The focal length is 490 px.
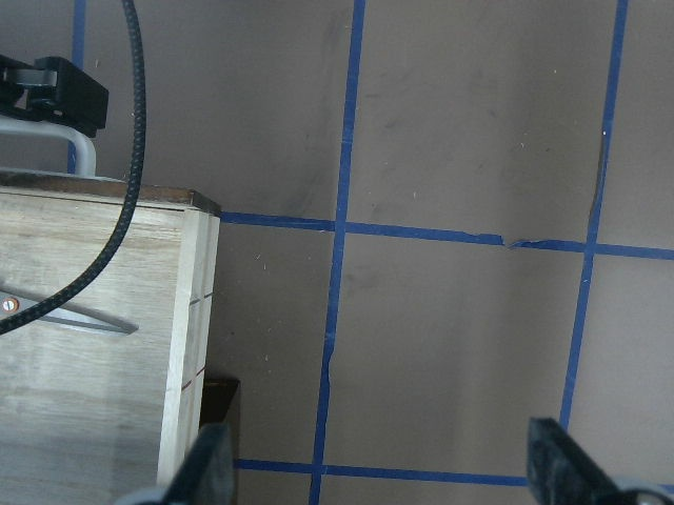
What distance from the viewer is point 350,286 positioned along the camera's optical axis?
1.505ft

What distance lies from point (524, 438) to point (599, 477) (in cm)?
41.3

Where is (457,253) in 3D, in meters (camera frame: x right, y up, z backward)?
(0.112, 0.001, -0.458)

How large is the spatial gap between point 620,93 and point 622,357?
251mm

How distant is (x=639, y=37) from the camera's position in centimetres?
44.0

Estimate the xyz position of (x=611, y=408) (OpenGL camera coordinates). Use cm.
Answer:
(27.0, -15.3, -48.2)

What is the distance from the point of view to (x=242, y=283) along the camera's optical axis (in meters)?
0.455

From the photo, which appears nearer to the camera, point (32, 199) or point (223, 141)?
point (32, 199)

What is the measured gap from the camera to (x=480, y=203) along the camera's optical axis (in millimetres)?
454

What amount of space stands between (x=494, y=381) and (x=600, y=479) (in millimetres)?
382

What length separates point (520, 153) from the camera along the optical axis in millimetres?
449

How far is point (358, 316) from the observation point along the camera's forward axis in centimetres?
46.2

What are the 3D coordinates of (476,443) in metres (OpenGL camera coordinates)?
(0.136, -0.187, -0.481)

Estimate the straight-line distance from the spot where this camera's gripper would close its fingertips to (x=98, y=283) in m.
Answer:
0.251

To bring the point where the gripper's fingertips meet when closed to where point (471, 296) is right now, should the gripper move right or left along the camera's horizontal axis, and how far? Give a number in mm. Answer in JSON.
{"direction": "right", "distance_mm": 114}

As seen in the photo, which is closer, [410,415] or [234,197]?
[234,197]

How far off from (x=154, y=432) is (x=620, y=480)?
452 millimetres

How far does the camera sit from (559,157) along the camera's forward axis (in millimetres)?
451

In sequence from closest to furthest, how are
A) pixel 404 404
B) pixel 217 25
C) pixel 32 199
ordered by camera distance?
pixel 32 199
pixel 217 25
pixel 404 404

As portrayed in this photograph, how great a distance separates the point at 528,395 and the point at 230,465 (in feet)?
1.325

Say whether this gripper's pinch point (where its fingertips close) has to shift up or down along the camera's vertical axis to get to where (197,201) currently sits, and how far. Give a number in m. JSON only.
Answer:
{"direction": "up", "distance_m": 0.088}

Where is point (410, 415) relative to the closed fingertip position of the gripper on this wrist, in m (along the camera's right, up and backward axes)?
(0.058, -0.099, -0.315)

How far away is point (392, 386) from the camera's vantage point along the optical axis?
0.472m

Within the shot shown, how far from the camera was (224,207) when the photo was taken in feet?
1.464

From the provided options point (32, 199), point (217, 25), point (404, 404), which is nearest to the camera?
point (32, 199)

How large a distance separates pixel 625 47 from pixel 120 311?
18.89 inches

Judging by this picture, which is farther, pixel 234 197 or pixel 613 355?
pixel 613 355
